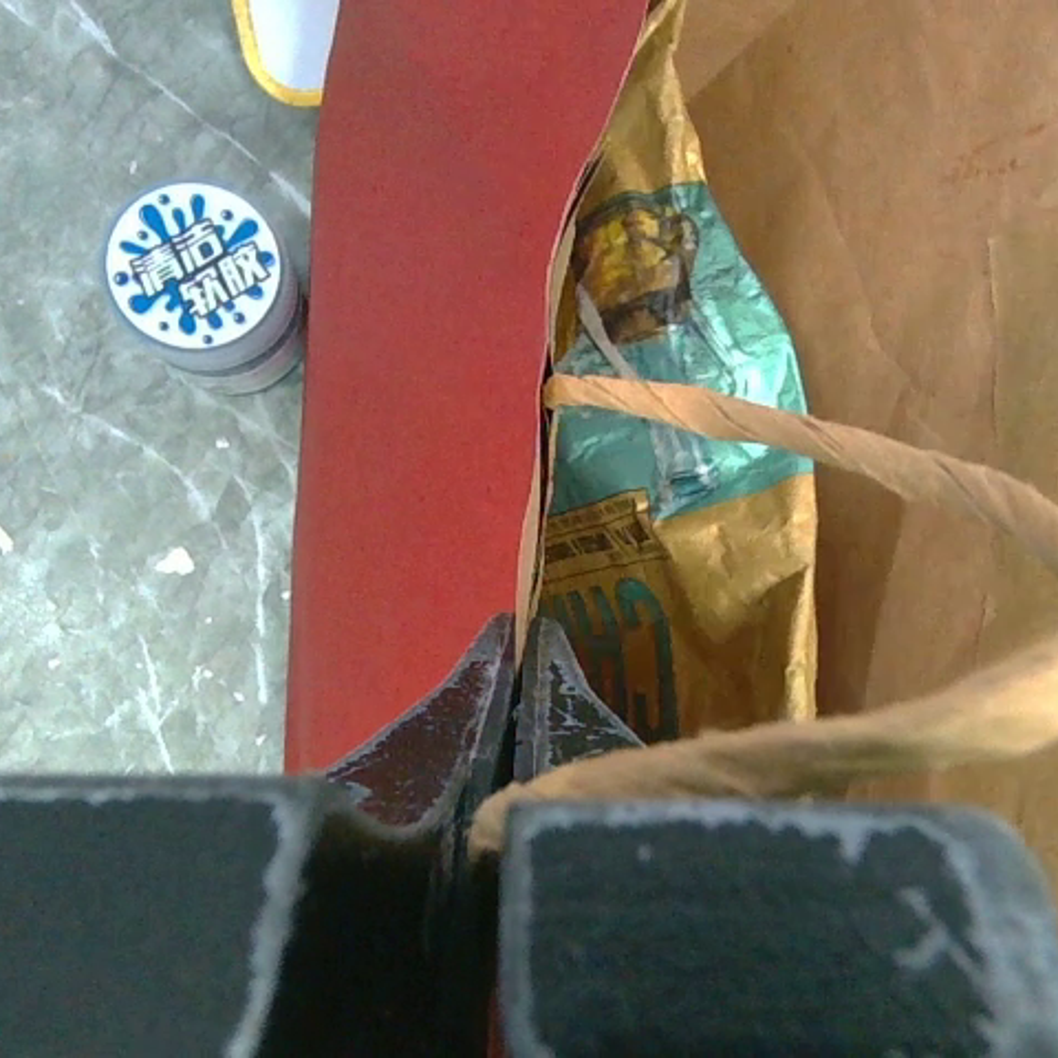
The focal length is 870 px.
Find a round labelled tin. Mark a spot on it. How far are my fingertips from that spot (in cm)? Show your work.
Where the fingertips would meet: pixel (571, 644), depth: about 14.9 cm
Round labelled tin: pixel (201, 276), depth: about 29.6 cm
Forward = object depth - fingertip depth = 29.6 - 14.9 = 14.7 cm
Right of the fingertips: about -12.6 cm
Down from the fingertips: about -10.8 cm
Distance = sqrt(forward^2 + right^2 + down^2) = sqrt(14.7^2 + (-12.6)^2 + (-10.8)^2) = 22.2 cm
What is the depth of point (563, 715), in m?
0.098
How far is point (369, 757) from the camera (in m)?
0.087
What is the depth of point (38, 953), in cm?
3.2
